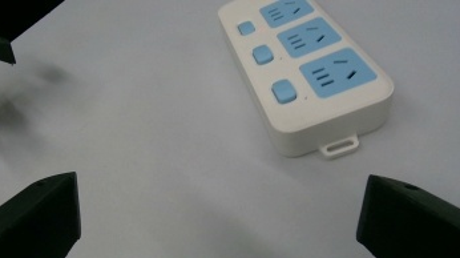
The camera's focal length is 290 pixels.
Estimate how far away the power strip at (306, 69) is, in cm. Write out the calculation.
Real size: about 7.2 cm
Opposite edges: (253, 93), (359, 47)
Size in the image = sqrt((359 - 253)^2 + (93 - 47)^2) = 116 px
Distance = focal length * real size / size in the image = 290 * 7.2 / 116 = 18.0 cm
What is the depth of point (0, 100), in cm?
39.1
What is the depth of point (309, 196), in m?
0.171
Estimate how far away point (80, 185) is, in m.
0.246
